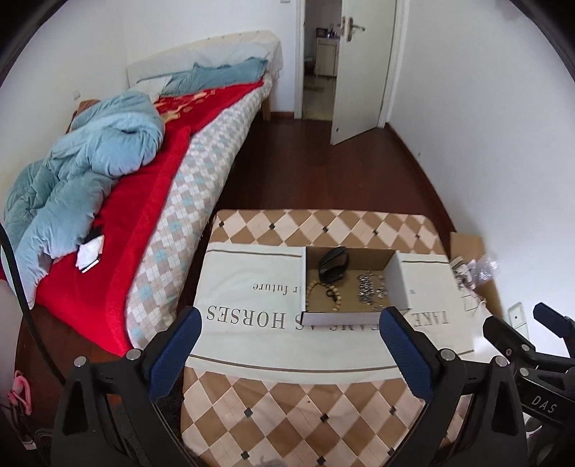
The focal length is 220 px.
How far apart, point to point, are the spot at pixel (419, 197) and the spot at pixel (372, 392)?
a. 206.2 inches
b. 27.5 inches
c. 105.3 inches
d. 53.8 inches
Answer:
d. 53.8 inches
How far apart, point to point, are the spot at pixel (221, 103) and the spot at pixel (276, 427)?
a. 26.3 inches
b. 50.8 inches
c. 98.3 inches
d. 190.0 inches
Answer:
b. 50.8 inches
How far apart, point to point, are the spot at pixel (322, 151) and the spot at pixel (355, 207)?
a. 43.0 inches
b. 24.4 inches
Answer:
b. 24.4 inches
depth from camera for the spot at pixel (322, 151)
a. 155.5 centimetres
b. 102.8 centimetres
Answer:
a. 155.5 centimetres
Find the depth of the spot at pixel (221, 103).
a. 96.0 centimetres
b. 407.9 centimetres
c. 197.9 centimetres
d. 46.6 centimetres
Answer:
a. 96.0 centimetres
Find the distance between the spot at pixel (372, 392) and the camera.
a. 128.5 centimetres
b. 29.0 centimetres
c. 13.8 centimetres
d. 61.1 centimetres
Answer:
b. 29.0 centimetres
